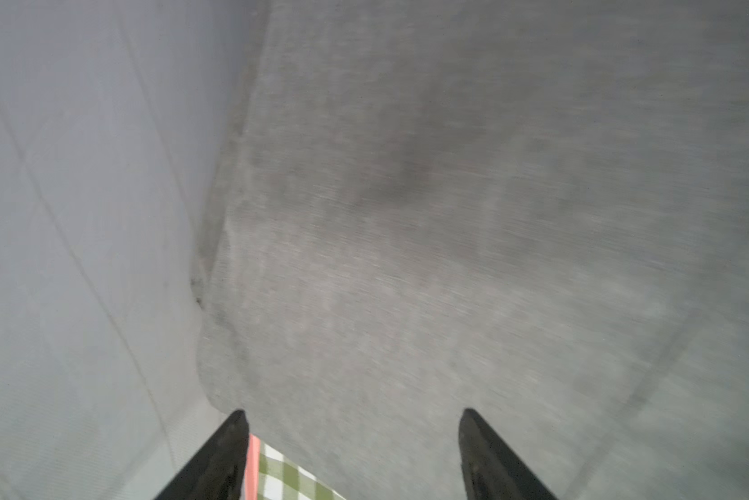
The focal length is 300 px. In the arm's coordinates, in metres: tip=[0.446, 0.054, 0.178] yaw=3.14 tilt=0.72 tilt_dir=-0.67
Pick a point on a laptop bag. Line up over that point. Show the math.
Laptop bag: pixel (438, 234)
Where the gripper would land: (426, 367)
Error right in the picture: about 0.006 m
Error up in the picture: about 0.060 m
Picture right, in the arm's axes = (cos(yaw), sin(yaw)) = (cos(3.14), sin(3.14)) = (-1.000, 0.002)
Picture up, in the arm's axes = (-sin(yaw), cos(yaw)) = (-0.002, -1.000)
Move = error right * picture right + error up * picture up = 0.006 * (-1.000, 0.002) + 0.060 * (-0.002, -1.000) = (-0.006, -0.060) m
Target = tip + move = (0.446, 0.054) + (-0.006, -0.060) = (0.440, -0.006) m
Length of the move = sqrt((-0.006)^2 + (-0.060)^2) = 0.060 m
Lined up before moving (within 0.02 m)? 0.060 >= 0.02, so no
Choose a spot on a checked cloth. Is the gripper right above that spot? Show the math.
Checked cloth: pixel (294, 496)
Where the gripper would land: (426, 367)
Error right in the picture: about -0.199 m
Error up in the picture: about -0.218 m
Picture right, in the arm's axes = (cos(yaw), sin(yaw)) = (cos(3.14), sin(3.14)) = (-1.000, 0.002)
Picture up, in the arm's axes = (-sin(yaw), cos(yaw)) = (-0.002, -1.000)
Move = error right * picture right + error up * picture up = -0.199 * (-1.000, 0.002) + (-0.218) * (-0.002, -1.000) = (0.199, 0.218) m
Target = tip + move = (0.446, 0.054) + (0.199, 0.218) = (0.645, 0.272) m
Length of the move = sqrt(0.199^2 + 0.218^2) = 0.295 m
Lined up (within 0.02 m)? 0.295 >= 0.02, so no
